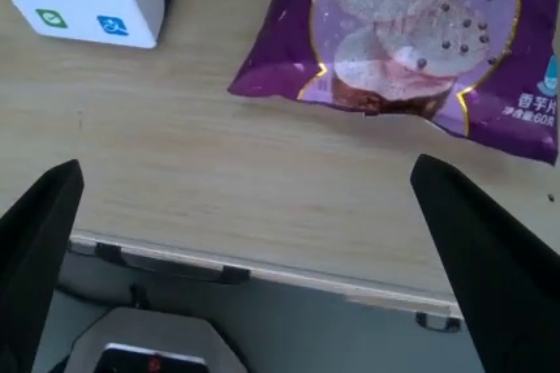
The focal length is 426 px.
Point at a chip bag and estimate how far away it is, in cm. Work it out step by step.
Location: (415, 34)
Edge pixels: (249, 53), (554, 60)
Size in the image = √((554 − 249)² + (60 − 53)²) = 305 px
True size ≈ 16.4 cm
Depth = focal length × true size ÷ size in the image = 426 × 16.4 ÷ 305 = 22.9 cm
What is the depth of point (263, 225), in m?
0.253
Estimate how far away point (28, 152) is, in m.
0.281
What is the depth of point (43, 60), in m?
0.293
